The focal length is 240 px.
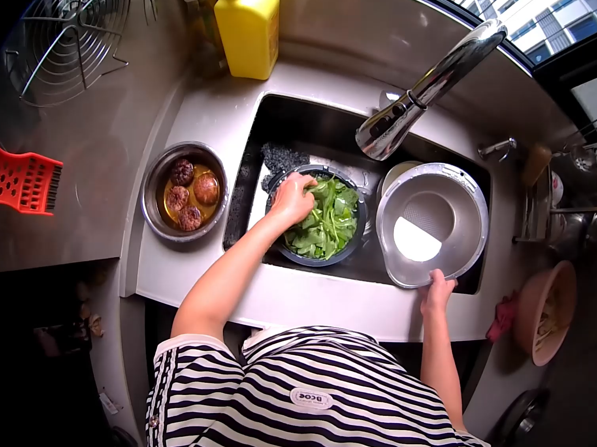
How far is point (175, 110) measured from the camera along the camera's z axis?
0.439 meters

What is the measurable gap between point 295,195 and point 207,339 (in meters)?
0.274

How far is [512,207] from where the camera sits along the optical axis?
0.495 metres

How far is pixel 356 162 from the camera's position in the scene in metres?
0.753

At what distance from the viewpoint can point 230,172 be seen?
45.0cm

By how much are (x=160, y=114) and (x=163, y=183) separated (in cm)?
13.9

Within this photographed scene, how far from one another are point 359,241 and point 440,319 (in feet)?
0.873

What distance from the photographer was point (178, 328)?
28.3 centimetres

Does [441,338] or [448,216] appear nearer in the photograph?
[441,338]

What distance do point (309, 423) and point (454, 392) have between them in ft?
1.072

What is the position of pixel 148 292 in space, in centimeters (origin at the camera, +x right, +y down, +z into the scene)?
(-31.0, 13.4, 41.4)

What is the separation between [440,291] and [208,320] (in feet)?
1.335

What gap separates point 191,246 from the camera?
433 millimetres

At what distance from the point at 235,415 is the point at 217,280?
215 millimetres

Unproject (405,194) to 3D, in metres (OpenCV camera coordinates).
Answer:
(0.257, -0.073, 0.545)

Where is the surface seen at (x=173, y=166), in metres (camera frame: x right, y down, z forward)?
(-0.241, -0.110, 0.413)

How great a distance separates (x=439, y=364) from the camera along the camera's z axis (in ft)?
1.083

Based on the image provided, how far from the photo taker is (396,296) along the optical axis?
457 millimetres

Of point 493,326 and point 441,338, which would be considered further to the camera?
point 493,326

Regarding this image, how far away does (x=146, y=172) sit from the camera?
383 millimetres
